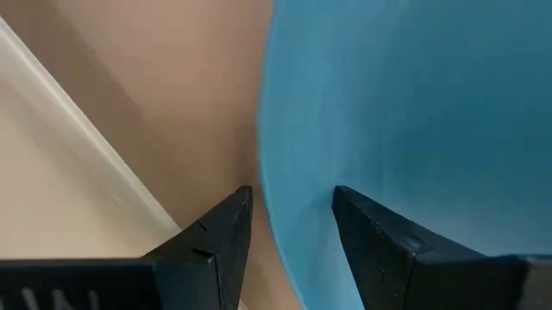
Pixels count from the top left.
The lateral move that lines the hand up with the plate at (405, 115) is 0.036 m right.
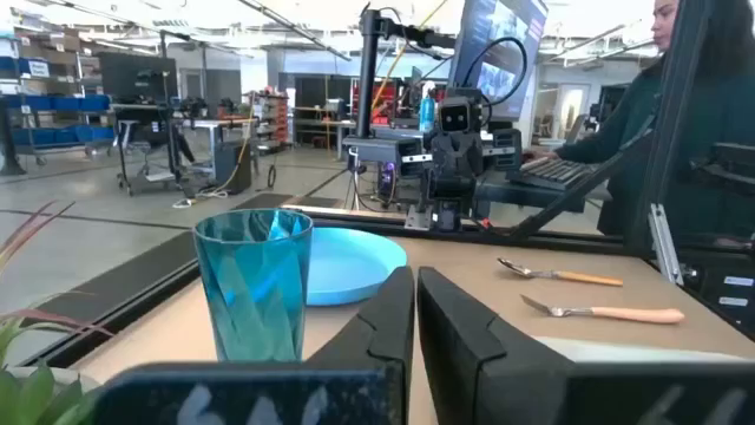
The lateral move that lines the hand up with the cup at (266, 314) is 0.096 m left.
